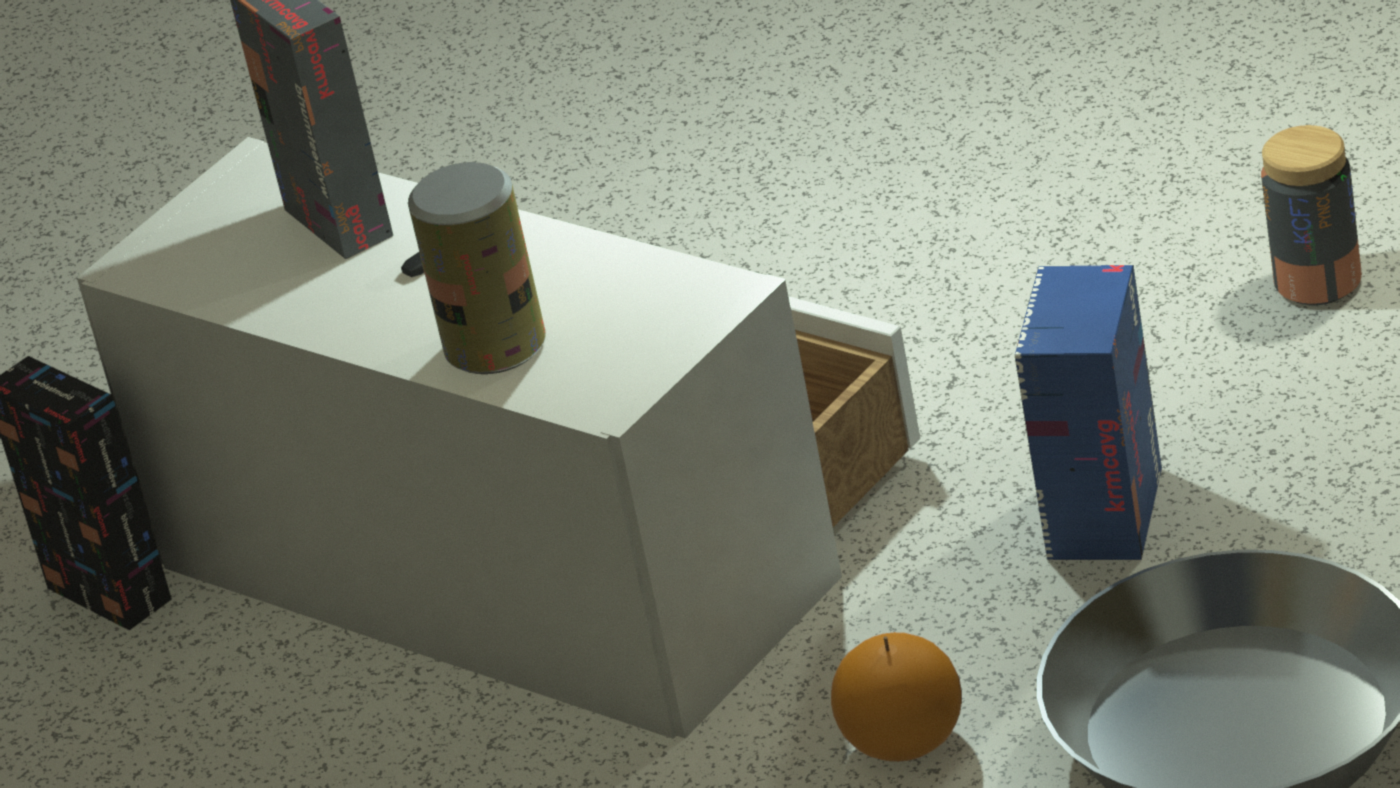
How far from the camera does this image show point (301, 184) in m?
3.188

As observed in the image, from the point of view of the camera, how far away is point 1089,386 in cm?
309.8

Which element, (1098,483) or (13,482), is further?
(13,482)

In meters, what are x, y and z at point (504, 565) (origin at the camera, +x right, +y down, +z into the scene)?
(-0.126, 0.110, 3.108)

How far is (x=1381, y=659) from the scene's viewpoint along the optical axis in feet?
9.939

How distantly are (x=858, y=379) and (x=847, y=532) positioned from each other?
0.105m

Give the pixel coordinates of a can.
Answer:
[477,267]

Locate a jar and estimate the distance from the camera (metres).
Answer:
[1310,215], 3.323 metres

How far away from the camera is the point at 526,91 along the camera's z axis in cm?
378.2

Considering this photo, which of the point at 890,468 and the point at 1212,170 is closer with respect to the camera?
the point at 890,468

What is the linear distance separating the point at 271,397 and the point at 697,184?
0.575 m

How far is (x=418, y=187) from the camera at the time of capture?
9.865 ft

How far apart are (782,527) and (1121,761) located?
28.4 cm

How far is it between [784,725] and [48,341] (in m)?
0.783

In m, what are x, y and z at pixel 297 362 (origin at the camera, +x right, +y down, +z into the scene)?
(-0.259, -0.020, 3.116)

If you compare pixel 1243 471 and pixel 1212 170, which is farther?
pixel 1212 170

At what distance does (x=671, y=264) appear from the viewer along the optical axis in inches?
122.50

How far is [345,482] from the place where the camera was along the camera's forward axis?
10.369ft

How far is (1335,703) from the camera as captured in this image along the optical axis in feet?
9.906
